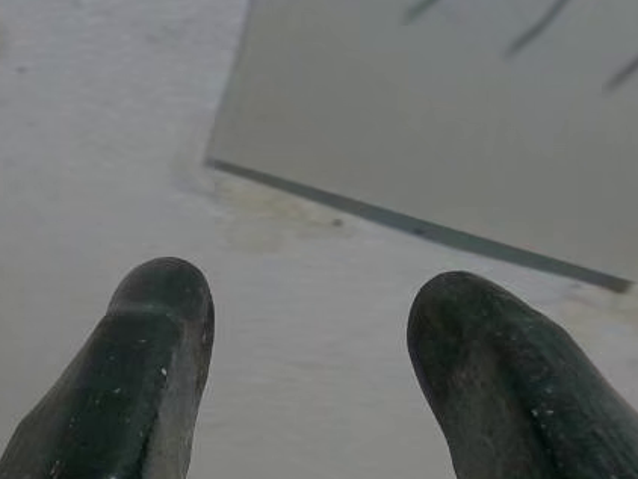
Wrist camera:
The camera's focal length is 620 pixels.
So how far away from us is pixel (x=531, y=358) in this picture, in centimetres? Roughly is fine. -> 7 cm.
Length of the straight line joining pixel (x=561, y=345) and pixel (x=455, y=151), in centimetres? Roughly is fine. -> 32 cm.
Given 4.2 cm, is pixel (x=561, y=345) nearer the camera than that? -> Nope.
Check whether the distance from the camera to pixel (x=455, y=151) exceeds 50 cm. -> Nope.
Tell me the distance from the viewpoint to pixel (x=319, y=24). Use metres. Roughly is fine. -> 0.35 m.
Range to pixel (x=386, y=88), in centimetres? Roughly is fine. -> 36 cm.
